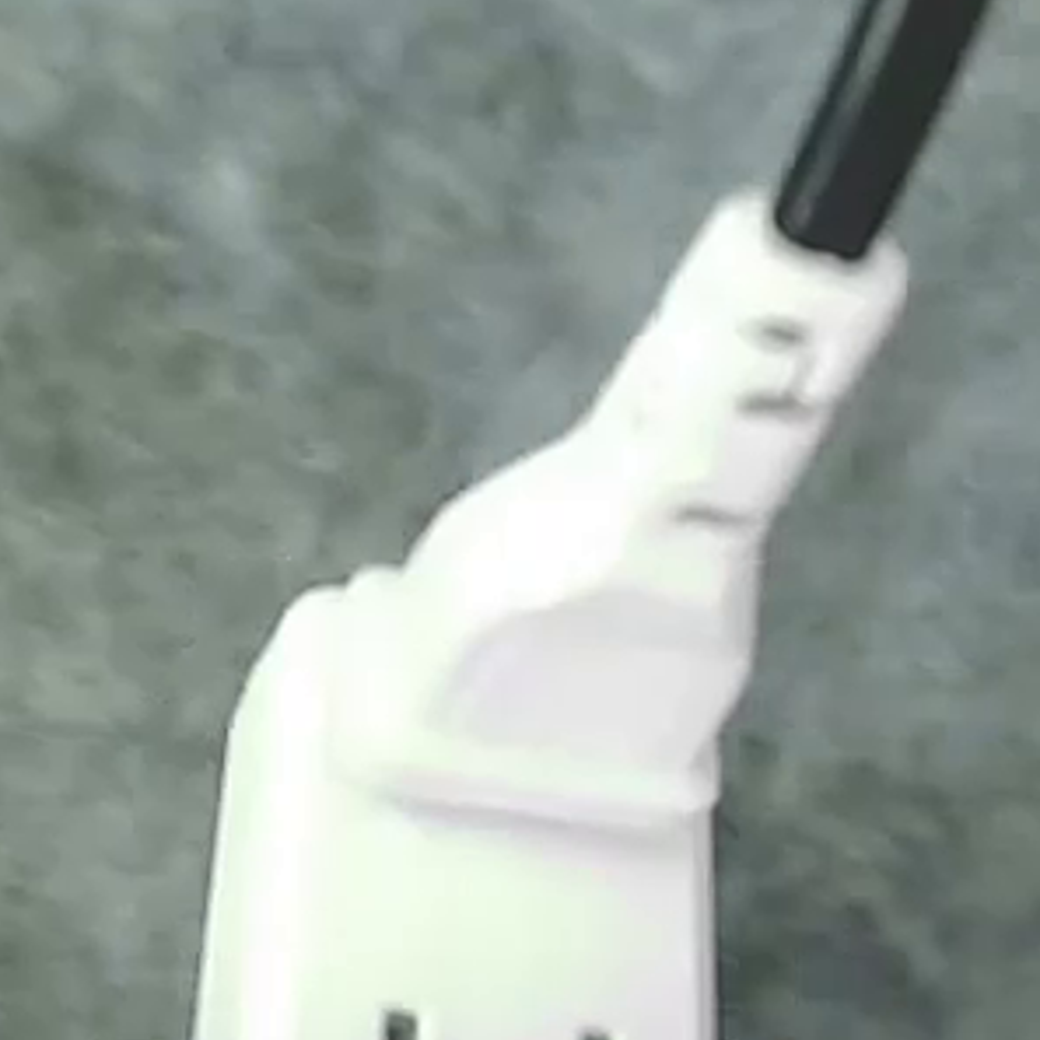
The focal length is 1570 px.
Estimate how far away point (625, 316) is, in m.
0.120
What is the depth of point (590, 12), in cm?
11.6
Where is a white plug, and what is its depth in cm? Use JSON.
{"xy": [456, 999], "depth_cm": 10.0}
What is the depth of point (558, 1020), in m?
0.101
